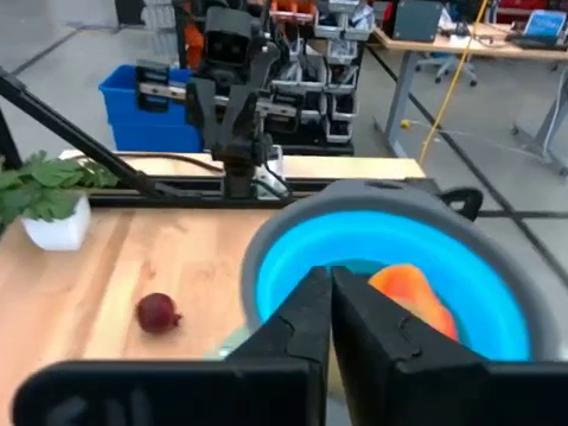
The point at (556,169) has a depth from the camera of two hundred sixty-two centimetres.
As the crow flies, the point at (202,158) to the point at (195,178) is ten centimetres.
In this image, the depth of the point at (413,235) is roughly thirty-two centimetres.
